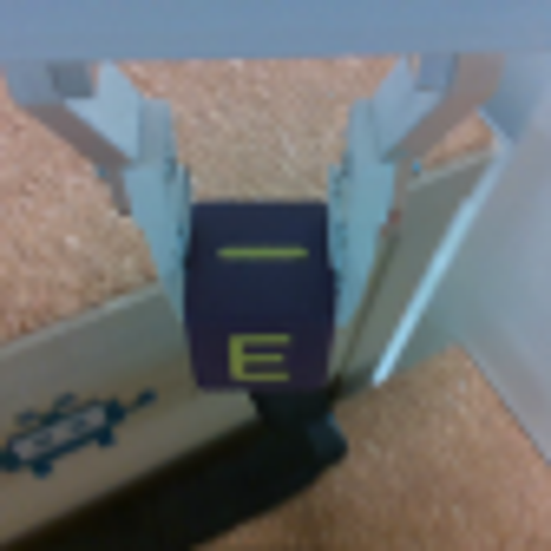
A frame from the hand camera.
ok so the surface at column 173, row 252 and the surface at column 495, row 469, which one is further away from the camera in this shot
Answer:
the surface at column 495, row 469
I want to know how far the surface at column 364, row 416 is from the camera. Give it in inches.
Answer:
18.0 inches
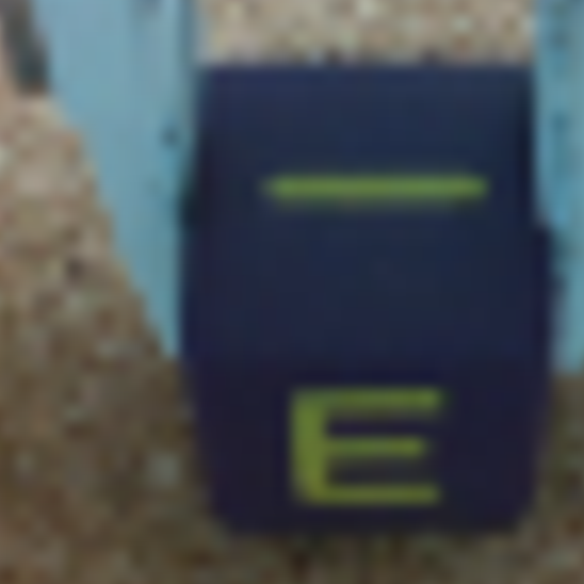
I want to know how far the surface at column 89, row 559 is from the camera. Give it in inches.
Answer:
7.2 inches
